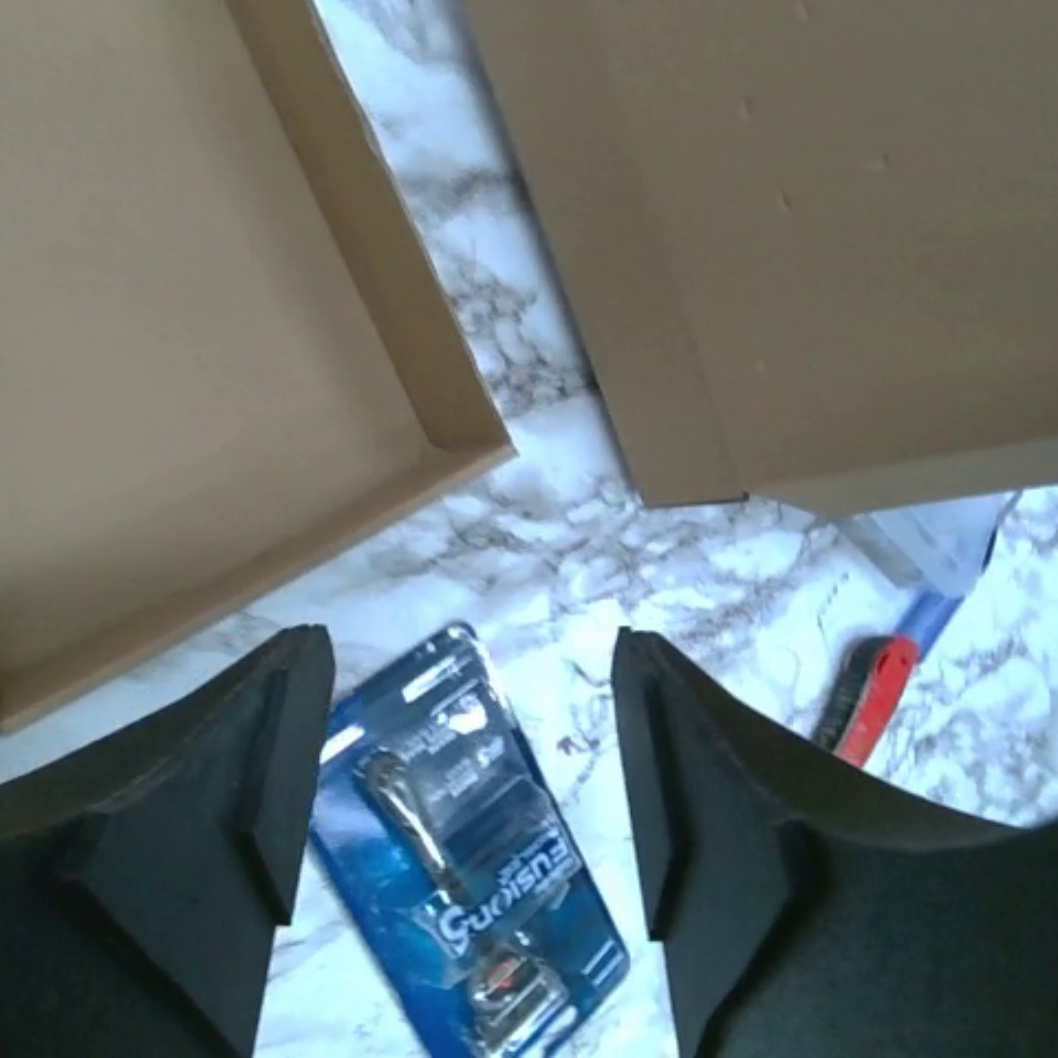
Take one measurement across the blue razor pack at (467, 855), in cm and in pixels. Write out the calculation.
True size ≈ 9.5 cm
Endpoints: (349, 914), (559, 811)
Size in pixels = √((559 − 349)² + (914 − 811)²) = 234 px
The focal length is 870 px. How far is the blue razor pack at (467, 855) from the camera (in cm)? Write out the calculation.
Depth = focal length × true size / size in pixels = 870 × 9.5 / 234 = 35.3 cm
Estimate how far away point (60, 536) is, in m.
0.285
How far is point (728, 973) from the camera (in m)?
0.076
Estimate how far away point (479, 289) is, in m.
0.383
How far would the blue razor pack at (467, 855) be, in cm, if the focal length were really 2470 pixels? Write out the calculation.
Depth = focal length × true size / size in pixels = 2470 × 9.5 / 234 = 100.3 cm
